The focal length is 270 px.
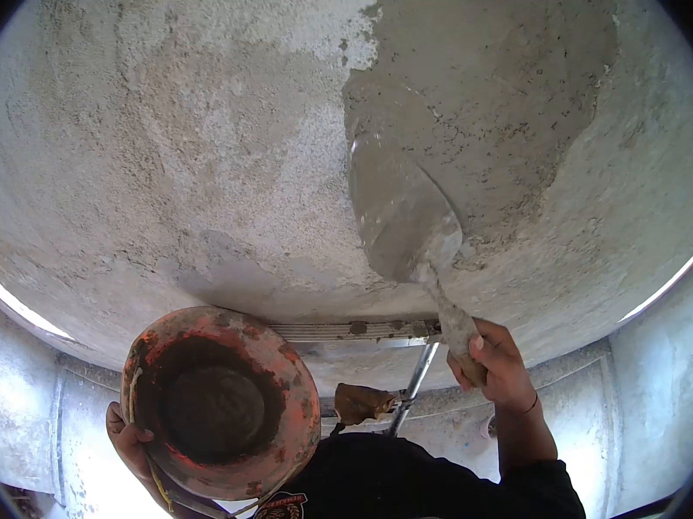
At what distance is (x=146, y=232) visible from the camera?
0.745ft

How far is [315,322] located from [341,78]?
1.259 ft

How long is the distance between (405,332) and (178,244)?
379 mm

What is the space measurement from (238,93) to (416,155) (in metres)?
0.13

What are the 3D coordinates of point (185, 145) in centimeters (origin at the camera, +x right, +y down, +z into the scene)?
(-11.6, -8.4, 15.6)

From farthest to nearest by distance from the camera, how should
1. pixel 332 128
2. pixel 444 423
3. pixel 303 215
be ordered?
1. pixel 444 423
2. pixel 303 215
3. pixel 332 128

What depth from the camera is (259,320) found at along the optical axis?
1.356 feet

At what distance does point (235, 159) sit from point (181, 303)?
1.017 feet

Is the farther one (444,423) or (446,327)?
(444,423)

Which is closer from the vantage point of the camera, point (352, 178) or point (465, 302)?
point (352, 178)

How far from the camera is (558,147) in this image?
0.16 meters

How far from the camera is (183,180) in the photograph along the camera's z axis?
182 mm

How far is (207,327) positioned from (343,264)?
25.1cm

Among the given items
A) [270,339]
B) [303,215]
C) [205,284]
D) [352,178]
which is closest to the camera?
[352,178]

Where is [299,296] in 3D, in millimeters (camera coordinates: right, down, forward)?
(-65, 51, 362)

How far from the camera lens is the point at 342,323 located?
17.88 inches

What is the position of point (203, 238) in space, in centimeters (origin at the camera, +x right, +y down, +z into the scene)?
(-14.8, -2.2, 24.9)

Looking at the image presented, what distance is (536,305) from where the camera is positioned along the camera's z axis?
0.49 metres

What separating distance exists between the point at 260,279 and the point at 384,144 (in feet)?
0.74

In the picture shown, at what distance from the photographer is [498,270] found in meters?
0.33

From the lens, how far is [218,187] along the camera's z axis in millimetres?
193

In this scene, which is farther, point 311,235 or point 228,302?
point 228,302

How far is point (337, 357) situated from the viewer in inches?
26.81
